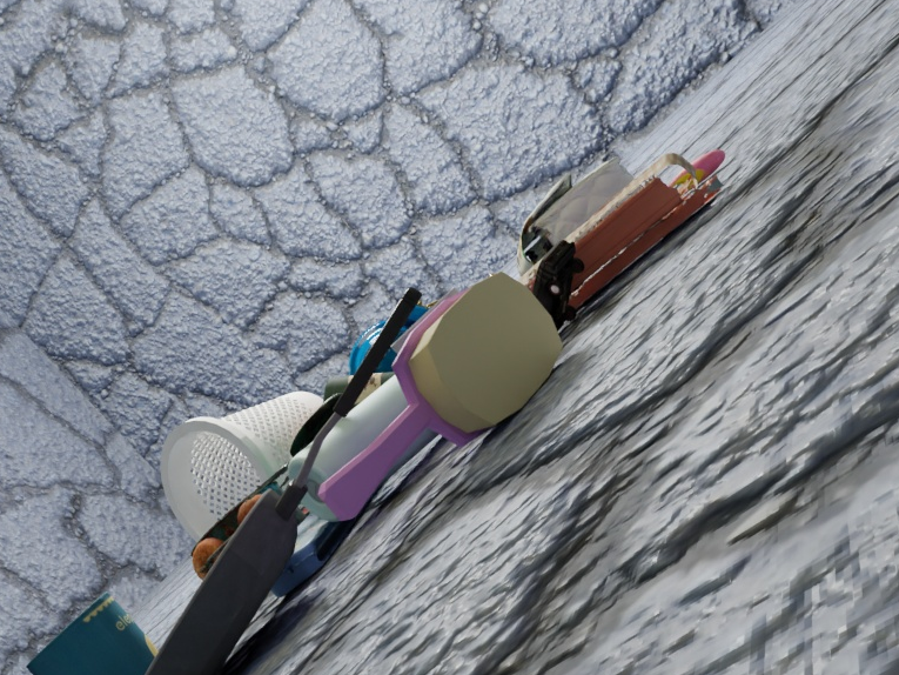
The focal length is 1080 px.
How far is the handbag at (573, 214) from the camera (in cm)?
113.4
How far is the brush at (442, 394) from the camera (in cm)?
73.3
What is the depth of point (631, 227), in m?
0.87
